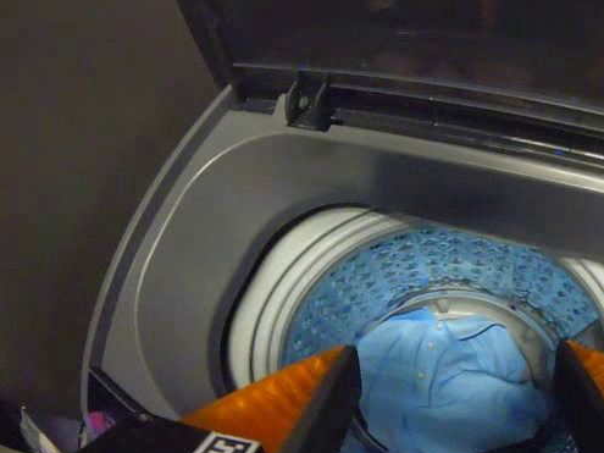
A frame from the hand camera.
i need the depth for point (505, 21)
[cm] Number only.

13.7

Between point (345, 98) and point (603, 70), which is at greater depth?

point (345, 98)

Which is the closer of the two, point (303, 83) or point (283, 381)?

point (283, 381)

